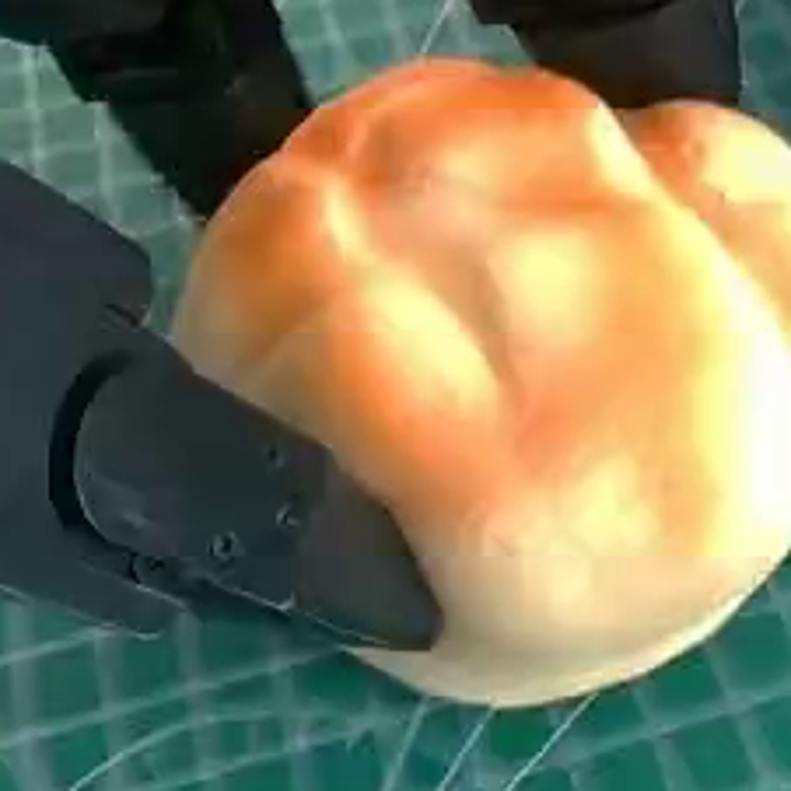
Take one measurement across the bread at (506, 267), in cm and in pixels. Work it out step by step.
Physical span ≈ 6.2 cm
Endpoints: (390, 71), (720, 625)
Apparent span = √((720 − 390)² + (625 − 71)²) = 645 px
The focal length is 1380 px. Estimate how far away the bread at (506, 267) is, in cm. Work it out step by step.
Distance from the camera = focal length × physical span ÷ apparent span = 1380 × 6.2 ÷ 645 = 13.3 cm
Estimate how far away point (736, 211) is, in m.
0.14
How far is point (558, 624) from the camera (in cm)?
12.3
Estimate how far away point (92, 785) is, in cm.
15.3
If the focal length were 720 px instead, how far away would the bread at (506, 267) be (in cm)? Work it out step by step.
Distance from the camera = focal length × physical span ÷ apparent span = 720 × 6.2 ÷ 645 = 6.9 cm
